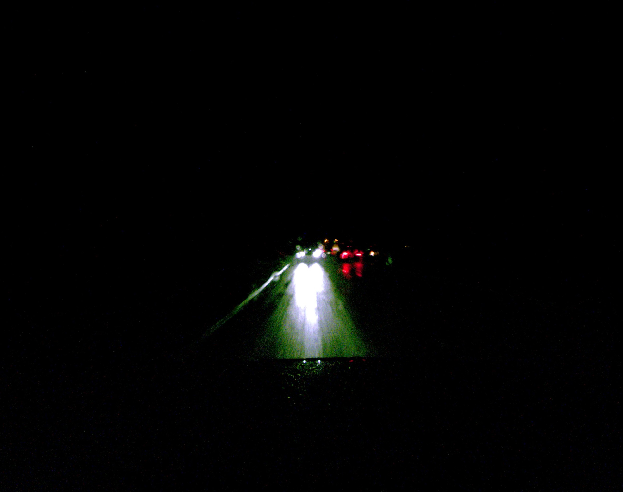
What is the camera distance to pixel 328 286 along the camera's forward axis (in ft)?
29.8

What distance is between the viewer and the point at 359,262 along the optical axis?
70.5 ft

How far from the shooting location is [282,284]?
983 cm

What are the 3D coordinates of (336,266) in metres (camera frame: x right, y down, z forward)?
(1.99, 1.50, 18.21)

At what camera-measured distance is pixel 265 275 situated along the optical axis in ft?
39.4

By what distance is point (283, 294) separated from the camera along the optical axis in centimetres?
777

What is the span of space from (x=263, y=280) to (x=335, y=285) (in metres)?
3.39

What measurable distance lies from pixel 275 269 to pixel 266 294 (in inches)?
269

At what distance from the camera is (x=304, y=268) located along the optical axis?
16814 millimetres

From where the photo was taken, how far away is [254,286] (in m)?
8.65

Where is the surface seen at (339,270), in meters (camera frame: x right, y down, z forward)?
(1.89, 1.50, 15.23)

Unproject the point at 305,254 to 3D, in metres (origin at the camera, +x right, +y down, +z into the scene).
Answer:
(-0.74, 0.60, 23.52)

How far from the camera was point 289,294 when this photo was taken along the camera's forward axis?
7727 millimetres

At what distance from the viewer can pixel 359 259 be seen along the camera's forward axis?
19.3 m
